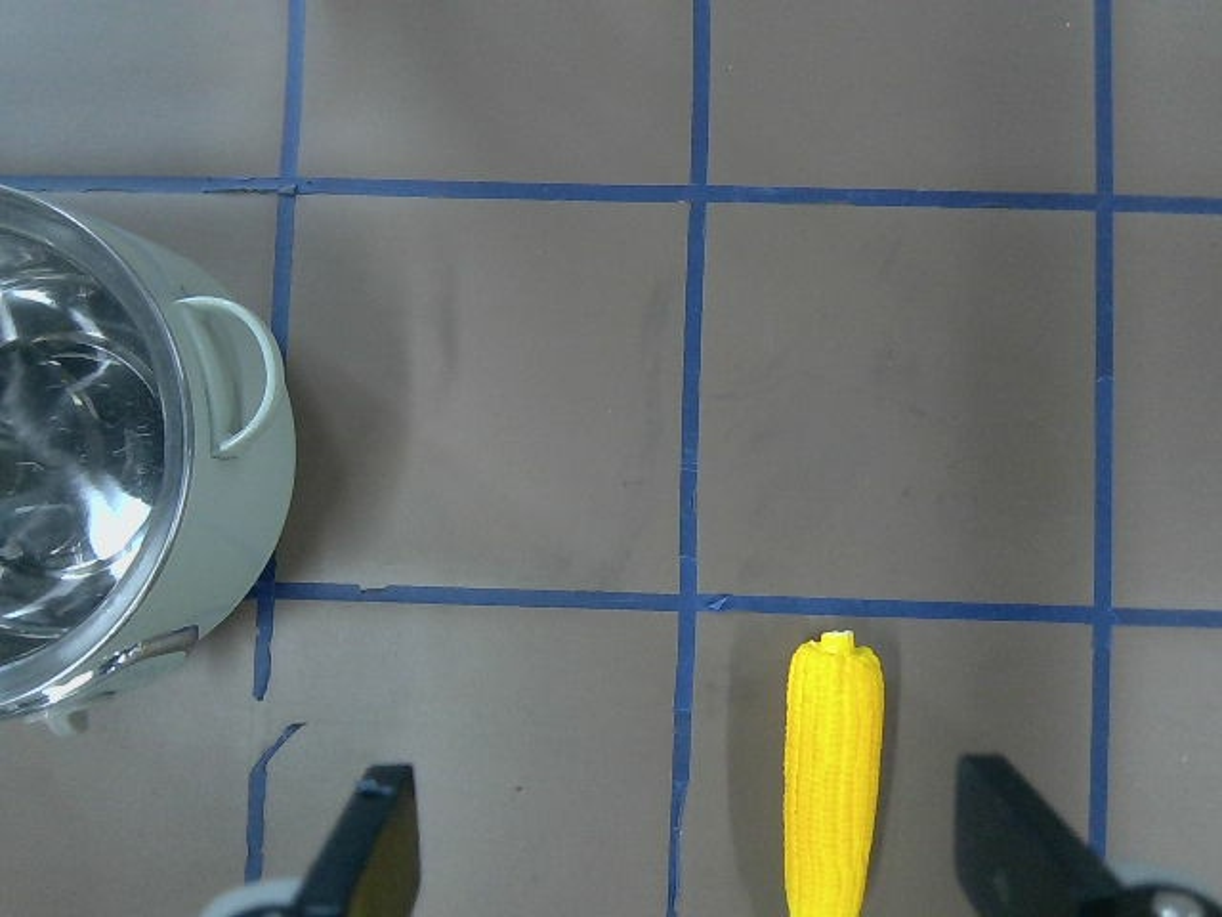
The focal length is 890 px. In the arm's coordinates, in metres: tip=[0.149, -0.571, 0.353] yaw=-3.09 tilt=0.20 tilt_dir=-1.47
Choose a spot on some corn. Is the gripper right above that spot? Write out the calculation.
Corn: at (833, 717)
Spot straight below the gripper: (649, 621)
Gap right in the picture ~ 0.094 m
Gap up in the picture ~ -0.047 m
Picture right, in the arm's axes = (cos(yaw), sin(yaw)) = (cos(-3.09), sin(-3.09)) = (-0.999, -0.052)
Picture up, in the arm's axes = (-sin(yaw), cos(yaw)) = (0.052, -0.999)
Move = gap right * picture right + gap up * picture up = 0.094 * (-0.999, -0.052) + (-0.047) * (0.052, -0.999) = (-0.096, 0.042) m
New position = tip + move = (0.149, -0.571) + (-0.096, 0.042) = (0.053, -0.529) m
Distance to move = sqrt((-0.096)**2 + 0.042**2) = 0.105 m
Lined up (within 0.02 m)? 0.105 >= 0.02, so no
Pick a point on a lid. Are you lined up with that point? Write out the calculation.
Lid: at (90, 390)
Spot straight below the gripper: (649, 621)
Gap right in the picture ~ -0.295 m
Gap up in the picture ~ 0.130 m
Picture right, in the arm's axes = (cos(yaw), sin(yaw)) = (cos(-3.09), sin(-3.09)) = (-0.999, -0.052)
Picture up, in the arm's axes = (-sin(yaw), cos(yaw)) = (0.052, -0.999)
Move = gap right * picture right + gap up * picture up = -0.295 * (-0.999, -0.052) + 0.130 * (0.052, -0.999) = (0.301, -0.115) m
New position = tip + move = (0.149, -0.571) + (0.301, -0.115) = (0.450, -0.686) m
Distance to move = sqrt(0.301**2 + (-0.115)**2) = 0.322 m
Lined up (within 0.02 m)? 0.322 >= 0.02, so no
